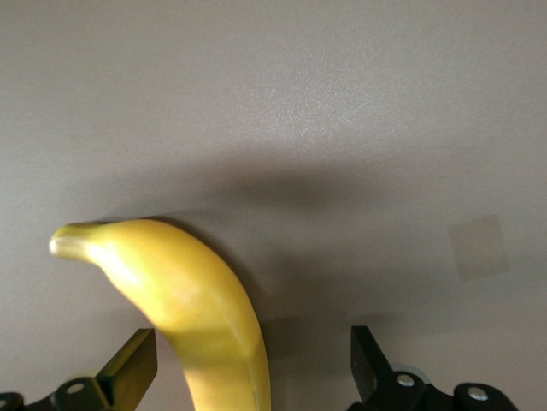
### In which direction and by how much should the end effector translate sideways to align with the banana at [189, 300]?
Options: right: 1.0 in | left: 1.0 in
left: 1.0 in

